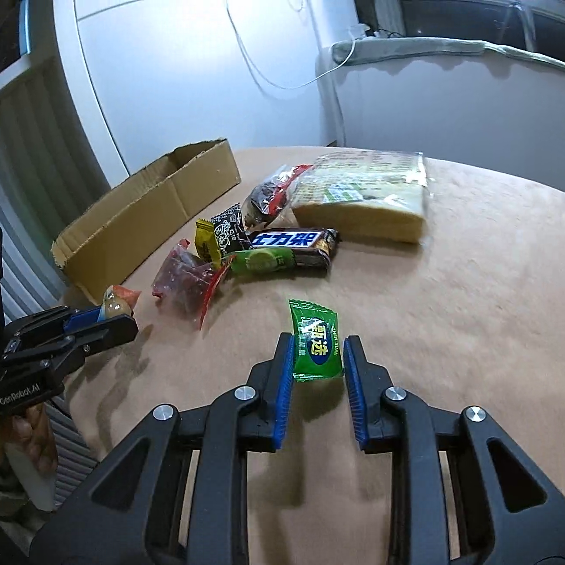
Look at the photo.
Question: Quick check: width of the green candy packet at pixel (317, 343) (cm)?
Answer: 2cm

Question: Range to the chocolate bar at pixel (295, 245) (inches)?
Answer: 7in

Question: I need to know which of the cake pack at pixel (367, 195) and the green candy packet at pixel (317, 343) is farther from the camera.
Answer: the cake pack

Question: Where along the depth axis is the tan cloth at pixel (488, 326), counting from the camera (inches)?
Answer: 5in

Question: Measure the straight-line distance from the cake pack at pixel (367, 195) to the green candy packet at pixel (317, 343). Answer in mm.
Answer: 119mm

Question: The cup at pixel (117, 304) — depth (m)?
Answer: 0.14m

